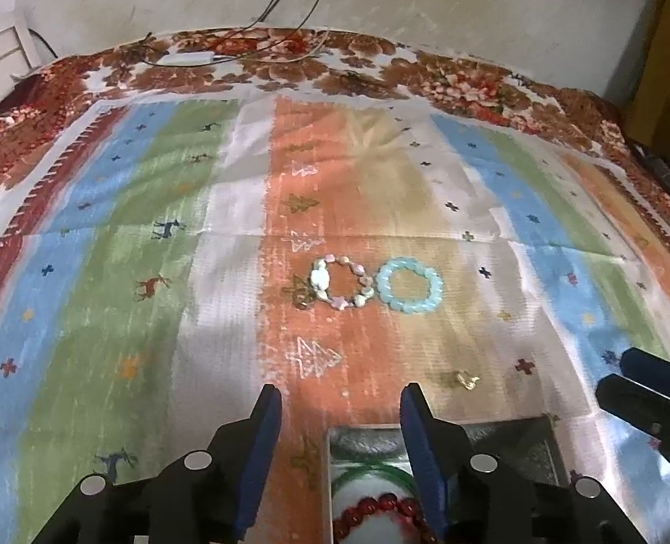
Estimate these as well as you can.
Along the camera's viewing axis, the point at (116, 45) is 759 millimetres out.
The distance separating the point at (116, 45) and the cloth at pixel (99, 331) is roughly 986 millimetres.
The picture puts the cloth at pixel (99, 331) at a depth of 251 millimetres.
The vector from the point at (226, 310) to the point at (441, 525) has a length of 252 millimetres.
Measured from the camera, the point at (226, 310) is 286 millimetres away.
When the point at (441, 525) and the point at (489, 244) are compared by distance to the camera, the closer is the point at (441, 525).
